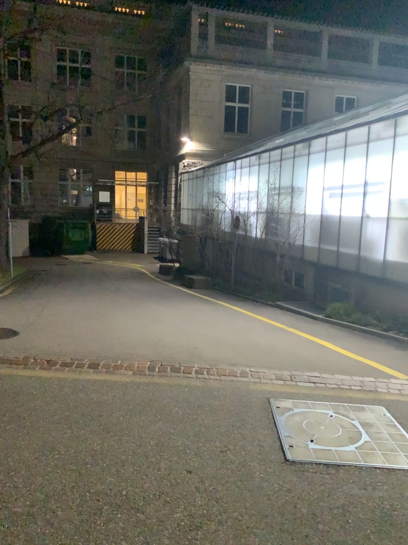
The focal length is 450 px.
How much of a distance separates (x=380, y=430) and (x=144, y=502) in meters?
2.11

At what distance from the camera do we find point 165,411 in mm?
3904

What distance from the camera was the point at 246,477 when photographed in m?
2.97

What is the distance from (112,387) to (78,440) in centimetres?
102

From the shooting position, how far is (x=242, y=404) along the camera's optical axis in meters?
4.12

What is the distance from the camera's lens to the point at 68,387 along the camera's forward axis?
424 centimetres

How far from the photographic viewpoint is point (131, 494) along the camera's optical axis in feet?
8.93

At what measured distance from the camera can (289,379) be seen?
15.6 feet

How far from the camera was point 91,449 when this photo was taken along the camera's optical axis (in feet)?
10.5

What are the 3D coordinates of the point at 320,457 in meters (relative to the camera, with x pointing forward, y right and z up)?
(3.24, 0.85, -1.37)

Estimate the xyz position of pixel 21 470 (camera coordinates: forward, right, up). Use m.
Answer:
(2.89, -1.16, -1.30)

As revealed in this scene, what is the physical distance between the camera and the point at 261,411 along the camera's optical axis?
4.00 meters

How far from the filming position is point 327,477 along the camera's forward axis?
9.90 feet

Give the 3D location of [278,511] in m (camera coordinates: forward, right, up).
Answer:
(2.65, 0.44, -1.43)
